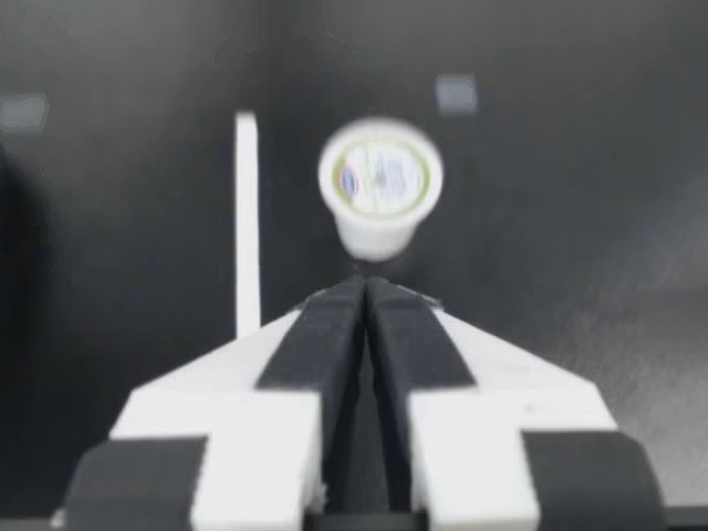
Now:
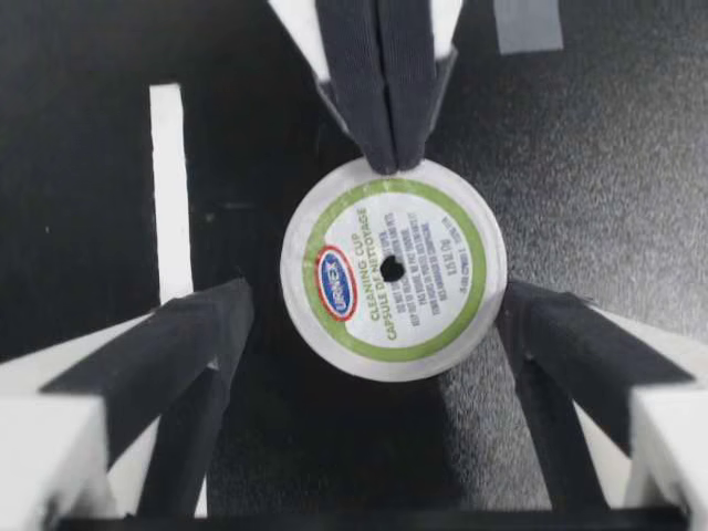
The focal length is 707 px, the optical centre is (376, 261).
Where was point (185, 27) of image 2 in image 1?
[259, 79]
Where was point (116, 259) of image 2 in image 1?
[211, 194]
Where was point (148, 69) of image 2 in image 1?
[237, 99]
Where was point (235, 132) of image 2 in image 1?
[285, 131]
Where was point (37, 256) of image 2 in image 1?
[163, 192]
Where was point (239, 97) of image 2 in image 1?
[289, 114]
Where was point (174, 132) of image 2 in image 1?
[250, 130]
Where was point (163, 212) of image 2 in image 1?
[241, 171]
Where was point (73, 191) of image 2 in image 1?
[188, 159]
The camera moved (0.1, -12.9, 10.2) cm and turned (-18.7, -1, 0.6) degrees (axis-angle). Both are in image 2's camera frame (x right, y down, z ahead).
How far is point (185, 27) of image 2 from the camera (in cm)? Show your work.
Same point in image 1: (259, 79)
Lens distortion: small
Without the rotation = (259, 79) rotated by (18.7, 1, -0.6) degrees = (251, -198)
Shift in y = -198 - 27 = -225 px
Pixels from centre = -198 - 261 = -459 px
Depth = (focal length * move down - pixels from centre * move ahead) / shift = (707 * (-12.9) - (-459) * 10.2) / (-225) = (-9120.3 - (-4681.8)) / (-225) = -4438.5 / (-225) = 19.7 cm
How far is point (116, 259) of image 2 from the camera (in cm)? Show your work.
Same point in image 1: (211, 194)
Lens distortion: small
Without the rotation = (211, 194) rotated by (18.7, 1, -0.6) degrees = (208, -53)
Shift in y = -53 - 259 = -312 px
Pixels from centre = -53 - 261 = -314 px
Depth = (focal length * move down - pixels from centre * move ahead) / shift = (707 * (-12.9) - (-314) * 10.2) / (-312) = (-9120.3 - (-3202.8)) / (-312) = -5917.5 / (-312) = 19.0 cm
